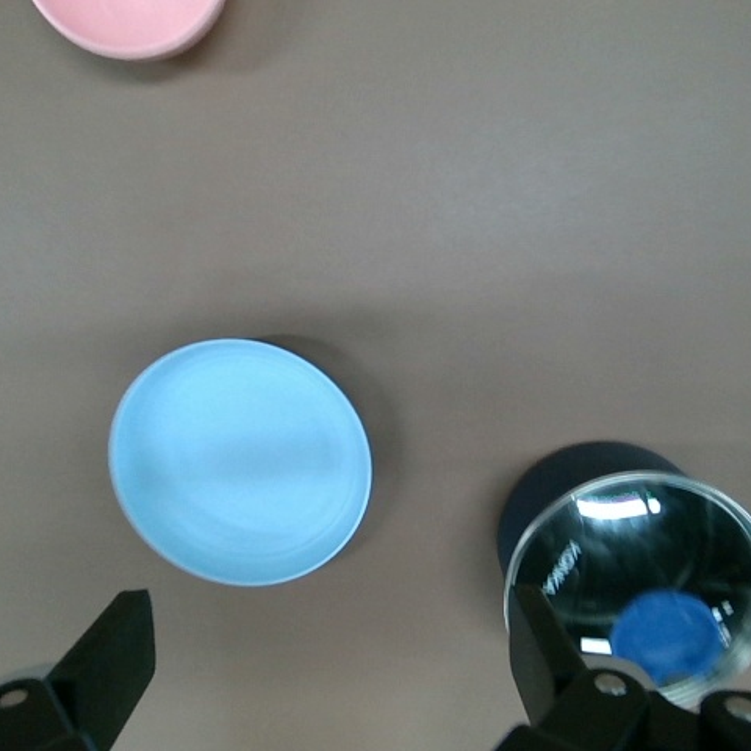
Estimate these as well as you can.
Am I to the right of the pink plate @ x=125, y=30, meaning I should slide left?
Yes.
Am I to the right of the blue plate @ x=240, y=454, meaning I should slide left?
Yes.
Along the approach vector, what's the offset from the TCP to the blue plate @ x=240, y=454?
Approximately 313 mm.
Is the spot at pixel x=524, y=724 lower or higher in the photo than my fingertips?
Lower.
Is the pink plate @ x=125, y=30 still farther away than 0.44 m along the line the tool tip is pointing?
No.
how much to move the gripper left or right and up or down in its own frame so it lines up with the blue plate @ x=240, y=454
90 mm left and 37 mm down.
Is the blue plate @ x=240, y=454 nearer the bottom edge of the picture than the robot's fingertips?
No.
